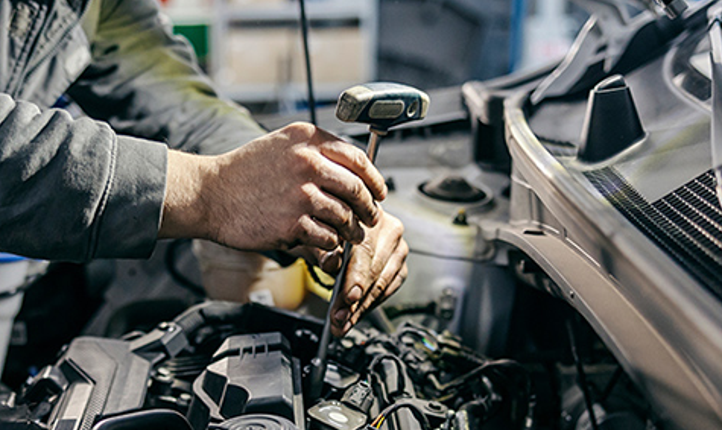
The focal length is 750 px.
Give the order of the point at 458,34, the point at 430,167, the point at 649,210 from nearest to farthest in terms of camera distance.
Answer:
the point at 649,210 → the point at 430,167 → the point at 458,34

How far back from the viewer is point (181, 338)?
1.02 m

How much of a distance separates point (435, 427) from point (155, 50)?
105cm

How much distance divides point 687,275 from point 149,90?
115cm

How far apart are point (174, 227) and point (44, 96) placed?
65 cm

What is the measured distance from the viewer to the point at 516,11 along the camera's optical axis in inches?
180

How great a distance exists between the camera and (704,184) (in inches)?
29.9

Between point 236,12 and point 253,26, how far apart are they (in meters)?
0.15

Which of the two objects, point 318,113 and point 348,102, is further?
point 318,113

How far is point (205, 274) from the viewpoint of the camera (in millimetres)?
1411

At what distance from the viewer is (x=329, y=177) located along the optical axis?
33.2 inches

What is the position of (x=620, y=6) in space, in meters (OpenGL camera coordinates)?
(0.46, 0.37, -1.38)

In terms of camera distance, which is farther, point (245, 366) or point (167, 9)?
point (167, 9)

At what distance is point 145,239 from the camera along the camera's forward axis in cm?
81

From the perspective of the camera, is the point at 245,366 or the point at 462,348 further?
the point at 462,348

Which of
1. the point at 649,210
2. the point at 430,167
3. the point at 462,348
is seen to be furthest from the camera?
the point at 430,167

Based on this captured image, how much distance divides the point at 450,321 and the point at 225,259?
1.38ft

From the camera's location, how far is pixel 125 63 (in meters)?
1.51

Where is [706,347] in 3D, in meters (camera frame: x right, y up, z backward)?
(0.24, -0.09, -0.55)

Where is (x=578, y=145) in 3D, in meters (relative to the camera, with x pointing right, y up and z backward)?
(0.30, 0.10, -1.06)

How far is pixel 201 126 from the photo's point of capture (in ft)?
4.65

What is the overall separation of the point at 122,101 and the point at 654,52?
984 millimetres

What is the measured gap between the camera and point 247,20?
184 inches
